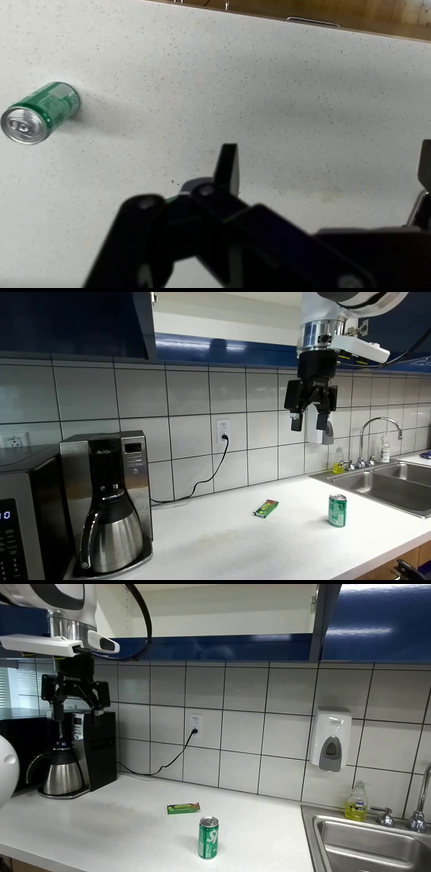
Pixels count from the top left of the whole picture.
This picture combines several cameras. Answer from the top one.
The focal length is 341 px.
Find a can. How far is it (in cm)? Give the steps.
Pixel: (41, 111)
Opposite edges: (29, 94), (52, 132)
Size in the image = √((52 - 29)² + (132 - 94)²) = 44 px
Real size ≈ 6.1 cm
Depth = focal length × real size / size in the image = 341 × 6.1 / 44 = 47.3 cm
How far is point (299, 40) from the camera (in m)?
0.515
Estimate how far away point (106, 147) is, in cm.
56.4
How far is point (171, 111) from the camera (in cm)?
54.7
